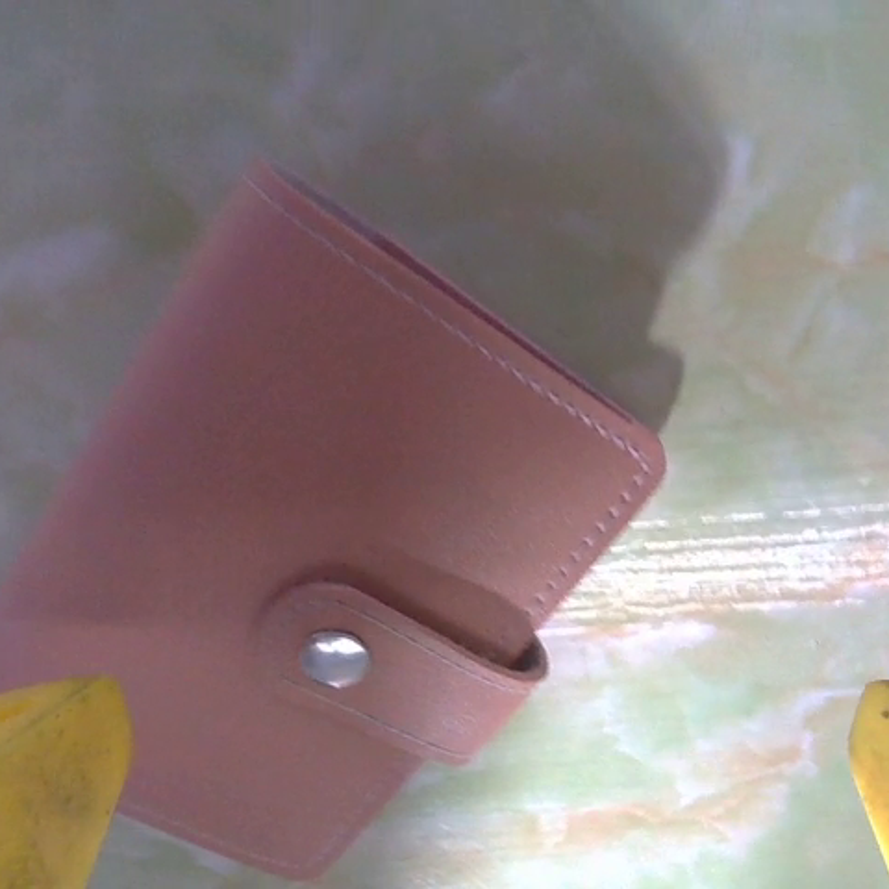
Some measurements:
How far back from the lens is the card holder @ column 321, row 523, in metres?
0.093 metres

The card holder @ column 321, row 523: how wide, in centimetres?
6.8 centimetres

